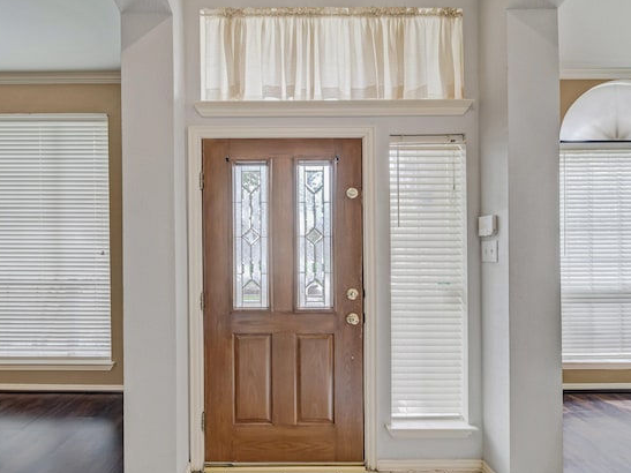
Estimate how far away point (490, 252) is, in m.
2.561
